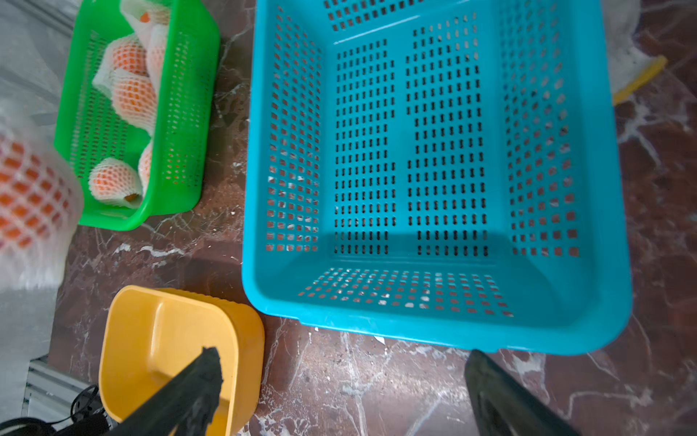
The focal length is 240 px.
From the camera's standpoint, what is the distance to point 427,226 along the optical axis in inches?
10.51

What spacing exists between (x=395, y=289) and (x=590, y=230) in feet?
0.42

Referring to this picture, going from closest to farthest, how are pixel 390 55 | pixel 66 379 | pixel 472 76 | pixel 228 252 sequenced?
pixel 472 76 → pixel 390 55 → pixel 228 252 → pixel 66 379

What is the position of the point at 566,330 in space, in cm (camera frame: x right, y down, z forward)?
(12.6, 5.8, 13.7)

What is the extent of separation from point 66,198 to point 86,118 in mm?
377

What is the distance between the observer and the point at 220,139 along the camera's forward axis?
0.40 meters

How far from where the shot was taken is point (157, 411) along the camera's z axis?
2.58 inches

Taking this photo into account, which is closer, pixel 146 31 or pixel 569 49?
pixel 569 49

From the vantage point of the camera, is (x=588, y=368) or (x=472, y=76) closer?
(x=588, y=368)

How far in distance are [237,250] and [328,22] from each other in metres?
0.31

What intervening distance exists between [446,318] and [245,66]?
43.8 centimetres

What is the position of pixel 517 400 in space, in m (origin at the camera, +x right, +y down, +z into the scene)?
(0.049, 0.047, 0.068)

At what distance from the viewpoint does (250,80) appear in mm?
391

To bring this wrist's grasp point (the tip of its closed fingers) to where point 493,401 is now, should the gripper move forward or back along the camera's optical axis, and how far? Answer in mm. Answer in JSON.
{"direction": "back", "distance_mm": 17}

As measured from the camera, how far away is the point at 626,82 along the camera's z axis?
21.3 centimetres

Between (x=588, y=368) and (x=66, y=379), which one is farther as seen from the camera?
(x=66, y=379)

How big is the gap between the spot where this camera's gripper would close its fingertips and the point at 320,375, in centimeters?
23.8

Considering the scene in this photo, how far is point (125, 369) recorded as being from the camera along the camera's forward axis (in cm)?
36.4

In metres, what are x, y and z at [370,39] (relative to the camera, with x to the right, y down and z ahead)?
(0.039, -0.217, 0.317)

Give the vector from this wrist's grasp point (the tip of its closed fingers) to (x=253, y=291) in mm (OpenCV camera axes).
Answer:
(-78, 9, 124)

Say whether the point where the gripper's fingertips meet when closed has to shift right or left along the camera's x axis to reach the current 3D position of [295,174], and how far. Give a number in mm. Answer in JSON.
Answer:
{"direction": "left", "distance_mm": 51}

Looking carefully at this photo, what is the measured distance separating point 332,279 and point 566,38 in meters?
0.24

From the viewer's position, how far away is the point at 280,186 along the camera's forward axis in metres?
0.26

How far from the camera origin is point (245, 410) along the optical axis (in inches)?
11.53

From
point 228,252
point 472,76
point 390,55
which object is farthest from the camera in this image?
point 228,252

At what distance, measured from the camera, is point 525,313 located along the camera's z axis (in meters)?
0.16
